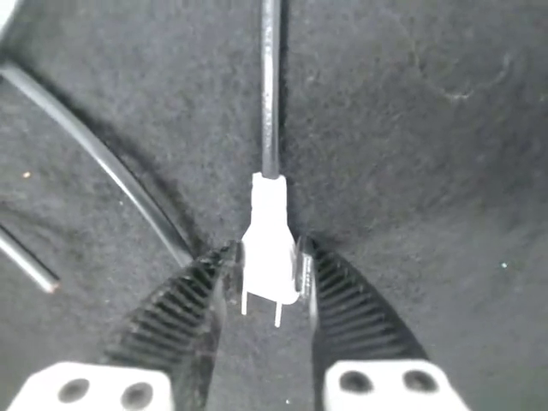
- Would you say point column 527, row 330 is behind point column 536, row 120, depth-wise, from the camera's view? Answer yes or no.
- yes
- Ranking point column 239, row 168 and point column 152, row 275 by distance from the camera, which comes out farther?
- Looks like point column 152, row 275.
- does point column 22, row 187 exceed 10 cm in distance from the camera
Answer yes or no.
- yes
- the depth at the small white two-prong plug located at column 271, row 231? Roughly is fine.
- Somewhere near 12 cm.
